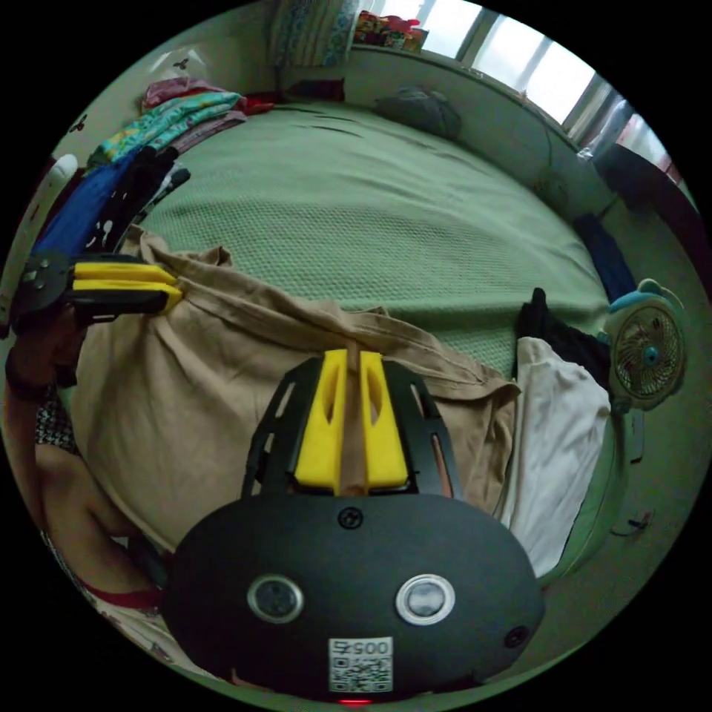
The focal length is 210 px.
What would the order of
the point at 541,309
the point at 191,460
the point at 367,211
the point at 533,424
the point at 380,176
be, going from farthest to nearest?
the point at 380,176 > the point at 367,211 > the point at 541,309 > the point at 533,424 > the point at 191,460

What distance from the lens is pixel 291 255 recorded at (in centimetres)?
23.8

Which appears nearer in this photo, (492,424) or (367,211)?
(492,424)

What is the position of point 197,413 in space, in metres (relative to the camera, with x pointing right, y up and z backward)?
(-0.166, -0.053, -0.173)

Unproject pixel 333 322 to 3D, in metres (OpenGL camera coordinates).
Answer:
(-0.023, 0.037, -0.191)

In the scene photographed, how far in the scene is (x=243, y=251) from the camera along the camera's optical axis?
0.748 feet

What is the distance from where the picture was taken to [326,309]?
193 millimetres

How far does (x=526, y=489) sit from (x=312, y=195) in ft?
1.660

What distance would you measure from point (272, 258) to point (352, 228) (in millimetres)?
126

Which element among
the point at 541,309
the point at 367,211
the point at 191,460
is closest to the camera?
the point at 191,460

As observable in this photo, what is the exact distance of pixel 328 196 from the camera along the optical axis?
0.282m

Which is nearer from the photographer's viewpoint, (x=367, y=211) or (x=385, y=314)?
(x=385, y=314)

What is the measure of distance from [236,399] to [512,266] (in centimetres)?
49.7

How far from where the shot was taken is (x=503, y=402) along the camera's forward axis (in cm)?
20.8

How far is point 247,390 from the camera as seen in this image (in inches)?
7.52

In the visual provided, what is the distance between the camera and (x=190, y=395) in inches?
6.92

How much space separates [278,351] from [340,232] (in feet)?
0.633

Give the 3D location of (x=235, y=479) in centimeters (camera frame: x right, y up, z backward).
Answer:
(-12.0, -11.4, -16.3)

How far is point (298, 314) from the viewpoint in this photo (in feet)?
0.626

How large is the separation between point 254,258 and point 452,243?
30.9cm

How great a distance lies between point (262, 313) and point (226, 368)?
0.069m

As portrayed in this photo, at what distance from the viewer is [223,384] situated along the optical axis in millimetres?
187

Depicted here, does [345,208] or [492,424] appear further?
[345,208]
